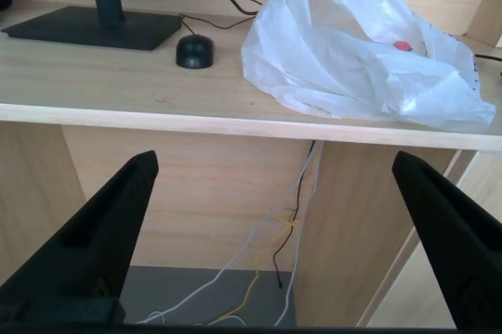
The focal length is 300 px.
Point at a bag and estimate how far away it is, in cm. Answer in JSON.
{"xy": [366, 60], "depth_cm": 24.3}
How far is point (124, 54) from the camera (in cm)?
42.8
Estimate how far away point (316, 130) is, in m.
0.309
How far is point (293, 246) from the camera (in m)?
1.064
